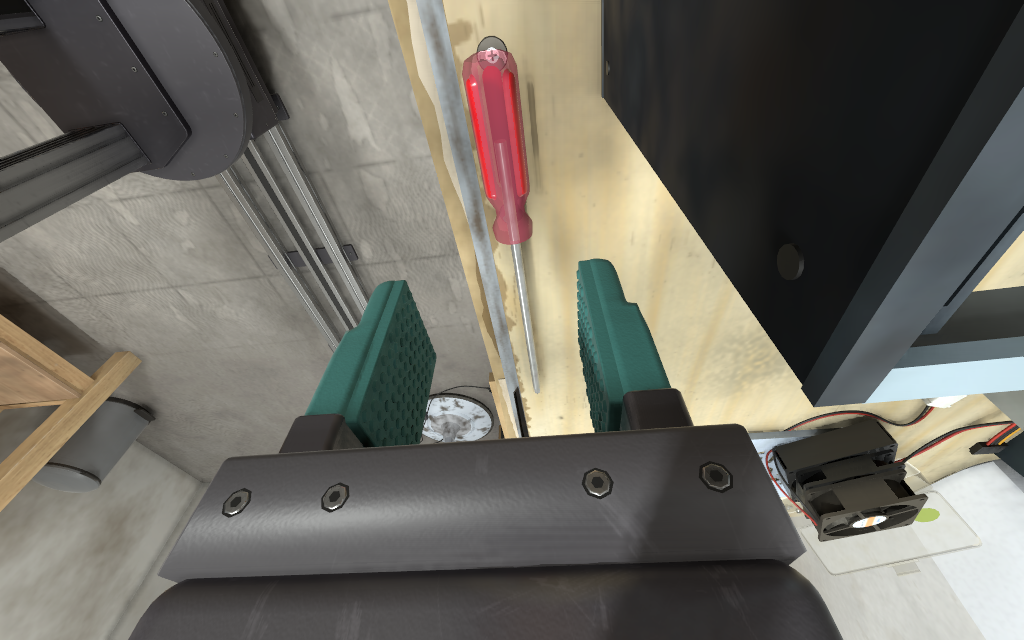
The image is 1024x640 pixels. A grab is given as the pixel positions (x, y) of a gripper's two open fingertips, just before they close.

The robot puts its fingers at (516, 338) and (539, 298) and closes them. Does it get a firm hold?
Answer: No

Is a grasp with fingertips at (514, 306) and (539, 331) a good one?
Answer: No

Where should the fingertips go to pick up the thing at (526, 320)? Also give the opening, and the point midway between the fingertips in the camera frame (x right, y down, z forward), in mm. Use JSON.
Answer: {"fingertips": [[509, 324], [547, 321]], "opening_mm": 28, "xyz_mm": [12, 2, 276]}

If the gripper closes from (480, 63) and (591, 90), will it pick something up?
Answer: No

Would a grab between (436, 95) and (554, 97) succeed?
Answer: No

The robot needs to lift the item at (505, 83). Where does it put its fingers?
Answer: [[473, 195], [546, 182]]

